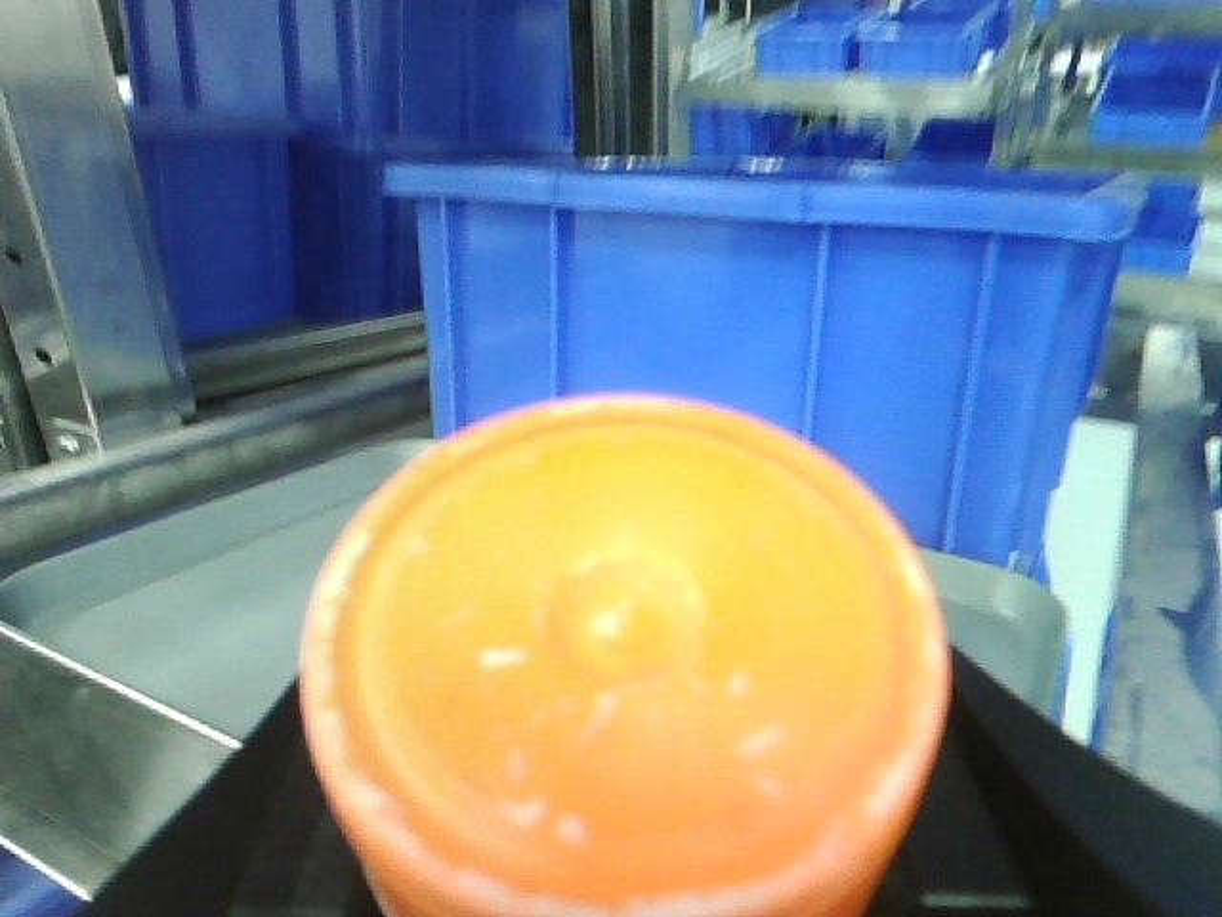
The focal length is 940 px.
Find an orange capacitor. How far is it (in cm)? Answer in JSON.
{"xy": [621, 652], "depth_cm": 8.1}
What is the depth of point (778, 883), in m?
0.068
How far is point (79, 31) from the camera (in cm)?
43.8
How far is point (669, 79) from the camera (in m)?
0.947
